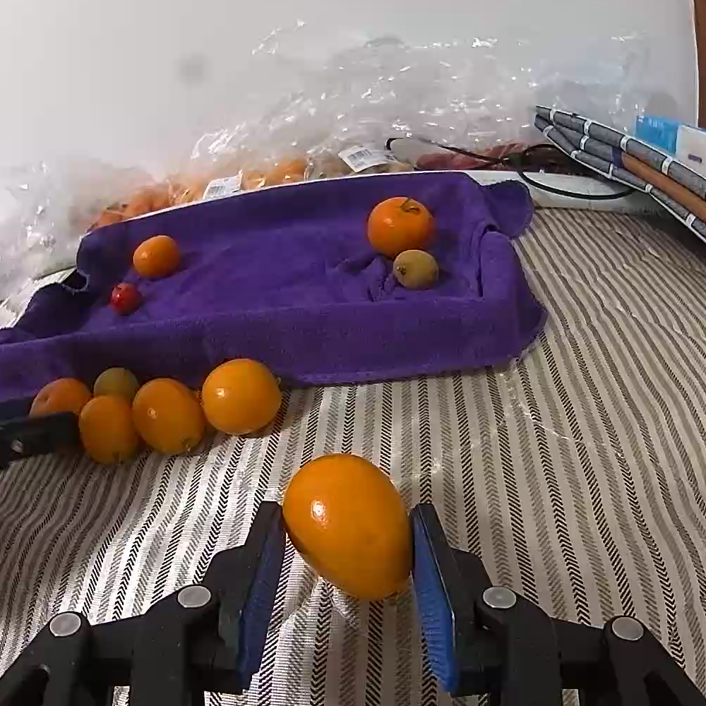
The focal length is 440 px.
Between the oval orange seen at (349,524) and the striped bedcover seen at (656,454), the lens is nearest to the oval orange.
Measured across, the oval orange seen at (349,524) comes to 1.2 inches.
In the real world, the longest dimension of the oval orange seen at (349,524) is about 1.7 inches.
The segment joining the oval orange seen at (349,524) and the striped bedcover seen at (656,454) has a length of 5.2 inches.
